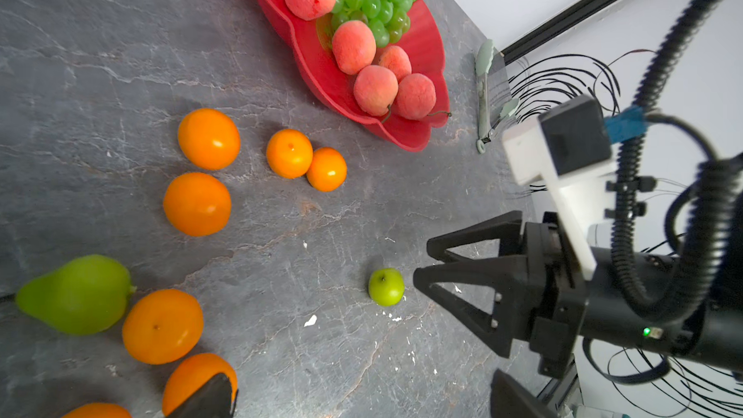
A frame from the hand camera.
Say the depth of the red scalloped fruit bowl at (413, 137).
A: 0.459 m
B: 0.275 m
B: 0.275 m
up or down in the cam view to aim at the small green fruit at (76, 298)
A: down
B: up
B: up
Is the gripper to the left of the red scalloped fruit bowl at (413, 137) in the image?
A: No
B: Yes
B: Yes
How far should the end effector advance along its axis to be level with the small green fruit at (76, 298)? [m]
0.023 m
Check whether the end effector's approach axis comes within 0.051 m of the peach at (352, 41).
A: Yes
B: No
B: No
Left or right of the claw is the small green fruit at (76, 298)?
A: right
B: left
B: left
